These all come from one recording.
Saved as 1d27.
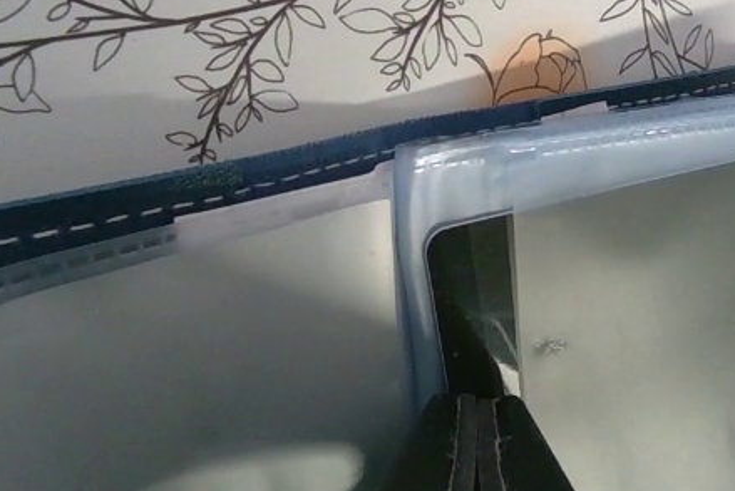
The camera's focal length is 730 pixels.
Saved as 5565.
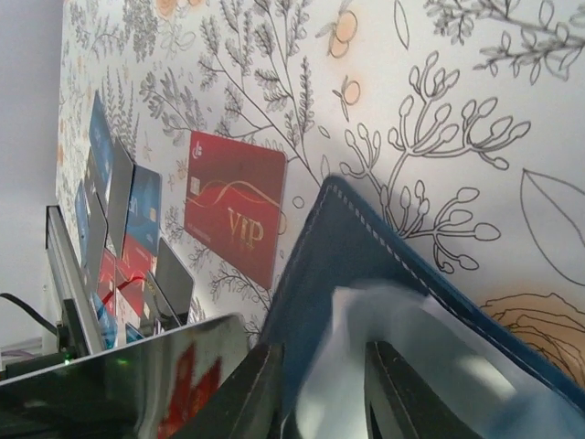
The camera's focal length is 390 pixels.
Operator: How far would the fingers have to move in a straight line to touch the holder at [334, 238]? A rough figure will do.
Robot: 4cm
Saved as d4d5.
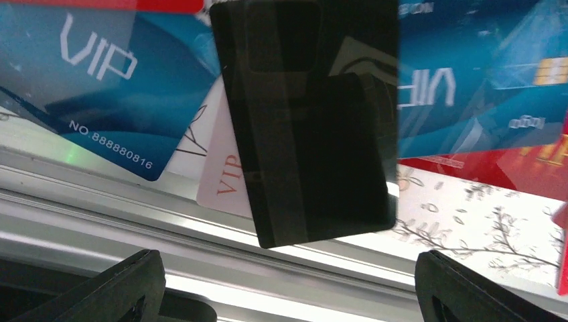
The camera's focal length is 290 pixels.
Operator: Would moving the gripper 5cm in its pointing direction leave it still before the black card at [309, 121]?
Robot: No
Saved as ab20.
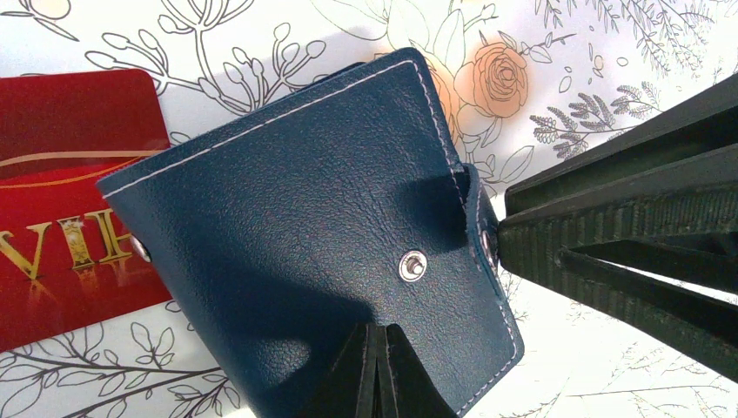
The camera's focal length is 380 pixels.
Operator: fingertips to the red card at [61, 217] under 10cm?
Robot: Yes
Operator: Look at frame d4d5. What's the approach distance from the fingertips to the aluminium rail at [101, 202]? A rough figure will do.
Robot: 3cm
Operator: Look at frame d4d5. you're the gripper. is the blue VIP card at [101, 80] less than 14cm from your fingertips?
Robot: Yes
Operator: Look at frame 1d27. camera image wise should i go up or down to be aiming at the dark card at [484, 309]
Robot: Up
